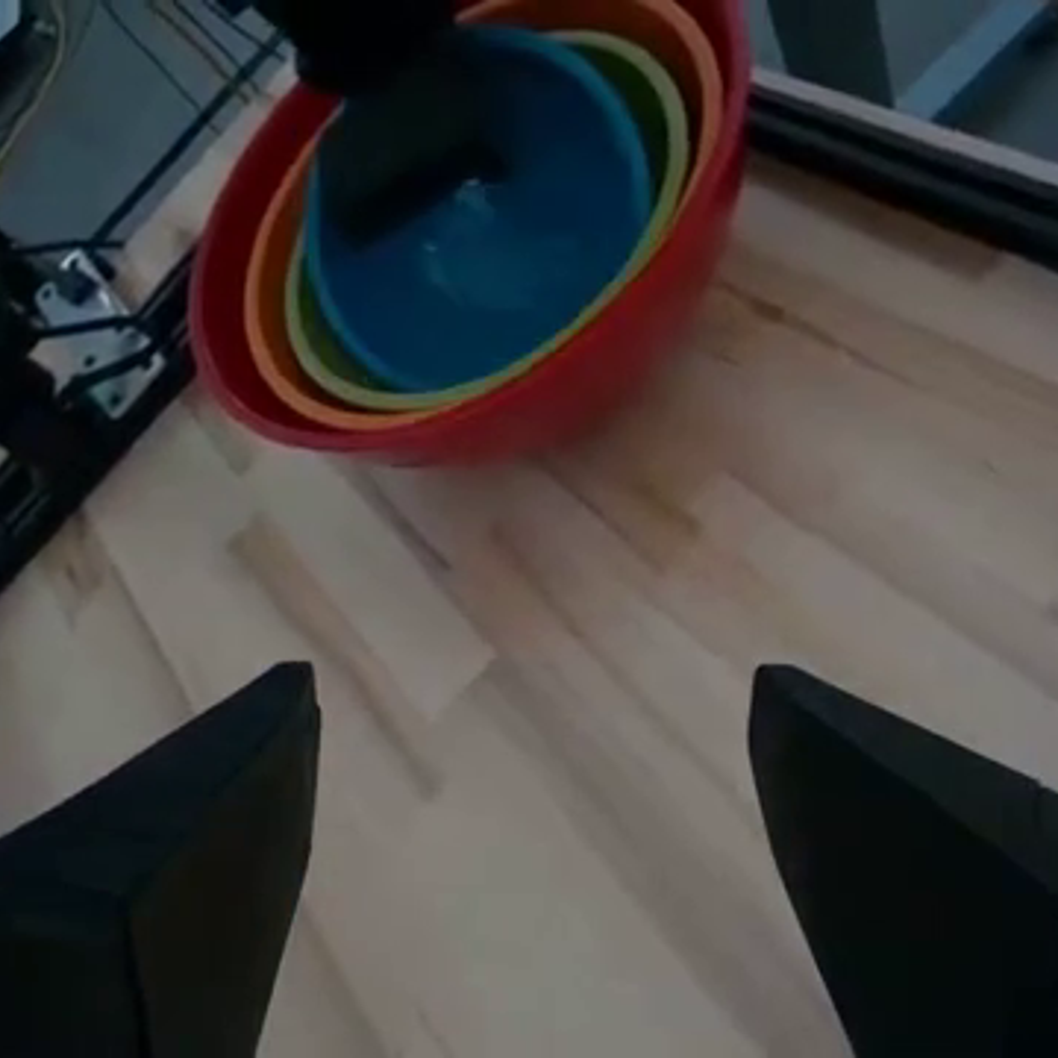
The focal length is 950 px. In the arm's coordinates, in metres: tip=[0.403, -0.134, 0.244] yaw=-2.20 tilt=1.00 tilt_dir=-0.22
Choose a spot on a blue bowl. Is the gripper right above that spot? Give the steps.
Blue bowl: at (498, 251)
Spot straight below the gripper: (905, 931)
Gap right in the picture: about -0.103 m
Gap up in the picture: about 0.299 m
Picture right, in the arm's axes = (cos(yaw), sin(yaw)) = (cos(-2.20), sin(-2.20)) = (-0.589, -0.808)
Picture up, in the arm's axes = (-sin(yaw), cos(yaw)) = (0.808, -0.589)
Move = gap right * picture right + gap up * picture up = -0.103 * (-0.589, -0.808) + 0.299 * (0.808, -0.589) = (0.302, -0.093) m
New position = tip + move = (0.403, -0.134) + (0.302, -0.093) = (0.705, -0.227) m
Distance to move = sqrt(0.302^2 + (-0.093)^2) = 0.316 m
Lined up (within 0.02 m)? 0.316 >= 0.02, so no
